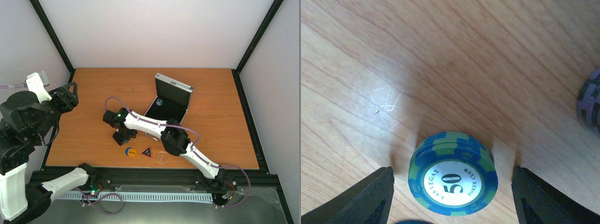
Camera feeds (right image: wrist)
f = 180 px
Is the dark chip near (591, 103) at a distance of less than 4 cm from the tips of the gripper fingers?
Nope
